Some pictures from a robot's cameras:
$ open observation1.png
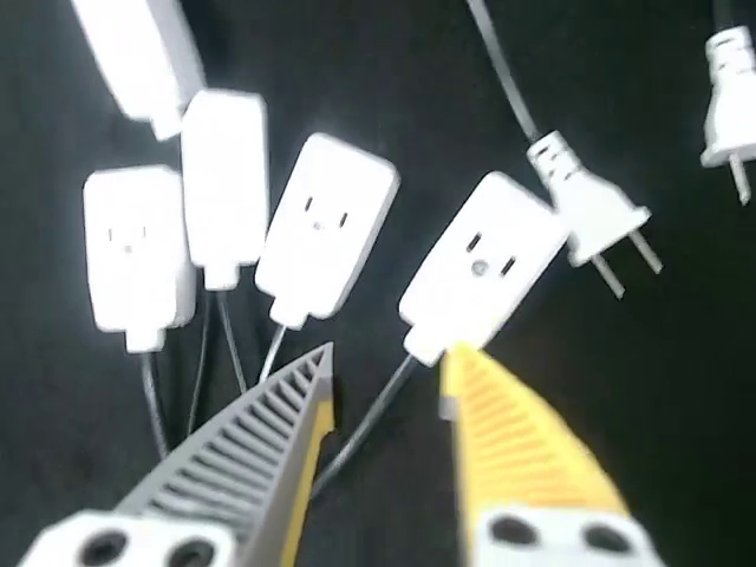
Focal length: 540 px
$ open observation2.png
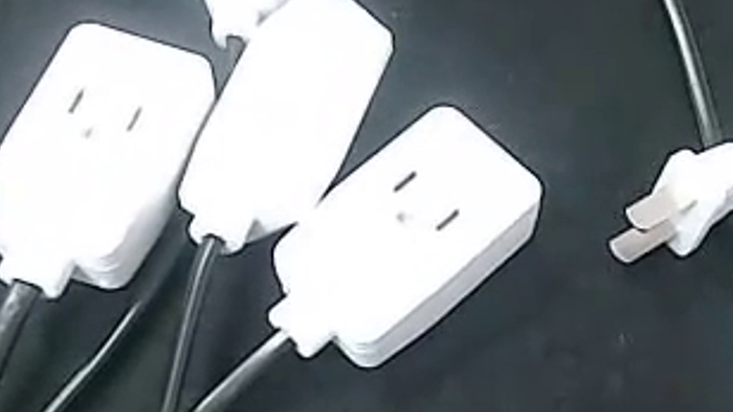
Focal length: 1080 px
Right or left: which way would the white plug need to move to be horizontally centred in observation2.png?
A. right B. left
A
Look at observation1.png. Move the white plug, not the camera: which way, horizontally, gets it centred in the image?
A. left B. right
B
